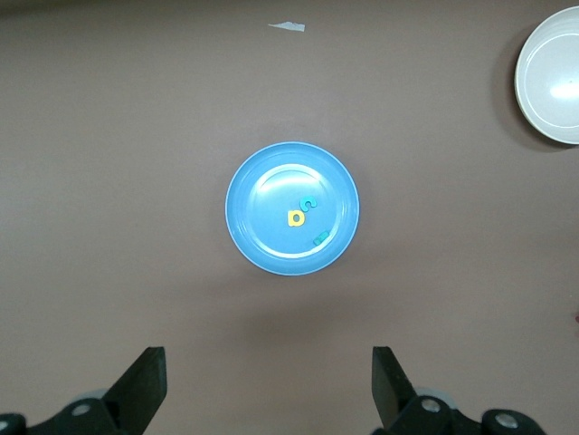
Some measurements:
Q1. depth from camera for the point at 437,169
Measure in cm. Digits only.
A1. 54.1

Q2. Estimate the camera's range to the point at 287,54. Measure in cm. Digits only.
A2. 52.4

Q3. In three-dimensional space, how far apart are the point at 287,54 and the point at 524,20, in cm? Digits only.
A3. 36.2

Q4. Tell me how far into the scene the point at 335,74 sits, measured from the camera. Measure in cm. Digits only.
A4. 52.8

